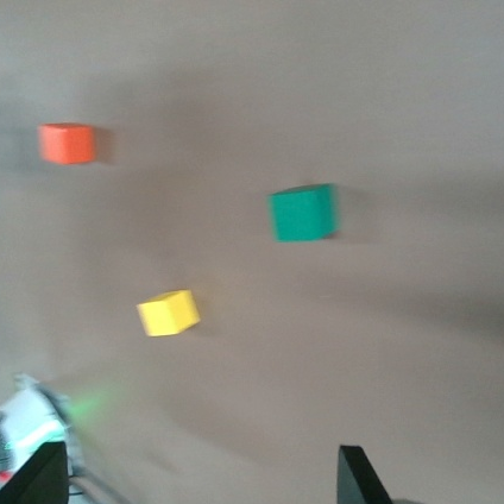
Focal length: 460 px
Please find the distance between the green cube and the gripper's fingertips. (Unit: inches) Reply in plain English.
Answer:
It's 12.7 inches.
